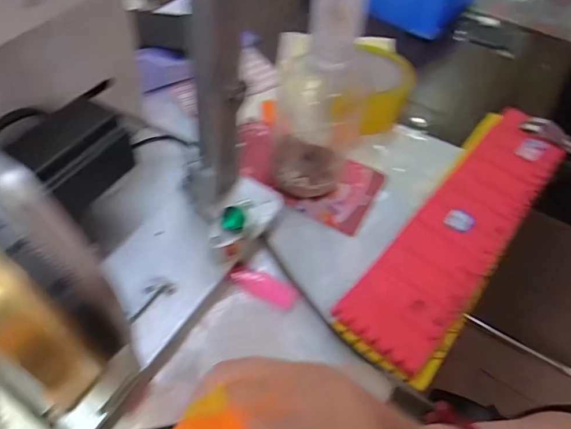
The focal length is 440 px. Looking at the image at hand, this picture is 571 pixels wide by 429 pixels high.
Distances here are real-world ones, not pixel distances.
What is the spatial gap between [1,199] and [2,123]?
0.16m

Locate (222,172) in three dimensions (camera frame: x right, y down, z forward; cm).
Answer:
(-5.5, -3.6, 37.9)

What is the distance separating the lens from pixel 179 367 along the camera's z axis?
1.067 ft

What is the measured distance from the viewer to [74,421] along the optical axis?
0.916ft

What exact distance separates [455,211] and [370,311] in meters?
0.14

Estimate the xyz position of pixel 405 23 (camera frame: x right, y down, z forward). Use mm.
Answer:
(166, -268, 643)

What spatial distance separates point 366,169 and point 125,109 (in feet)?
0.83

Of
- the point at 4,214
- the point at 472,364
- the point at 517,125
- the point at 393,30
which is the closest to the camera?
the point at 4,214

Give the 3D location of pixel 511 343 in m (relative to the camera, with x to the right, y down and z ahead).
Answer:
(0.511, 0.296, 1.051)

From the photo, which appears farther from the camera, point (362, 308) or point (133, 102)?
point (133, 102)

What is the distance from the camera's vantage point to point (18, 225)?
15.7 cm

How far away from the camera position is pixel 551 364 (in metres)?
1.02

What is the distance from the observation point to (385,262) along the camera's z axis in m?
0.38

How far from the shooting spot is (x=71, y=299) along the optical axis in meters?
0.17

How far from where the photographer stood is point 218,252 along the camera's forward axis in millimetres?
366

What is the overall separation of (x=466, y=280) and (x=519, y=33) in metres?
0.45

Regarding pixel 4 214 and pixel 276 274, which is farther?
pixel 276 274

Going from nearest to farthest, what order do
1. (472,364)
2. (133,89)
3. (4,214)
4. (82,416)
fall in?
(4,214)
(82,416)
(133,89)
(472,364)

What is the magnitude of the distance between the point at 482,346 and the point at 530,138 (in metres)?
0.70

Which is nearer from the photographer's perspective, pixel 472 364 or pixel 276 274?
pixel 276 274

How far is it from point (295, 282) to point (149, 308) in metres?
0.13

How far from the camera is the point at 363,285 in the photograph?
36.7 cm

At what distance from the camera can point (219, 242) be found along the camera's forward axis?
0.35 metres
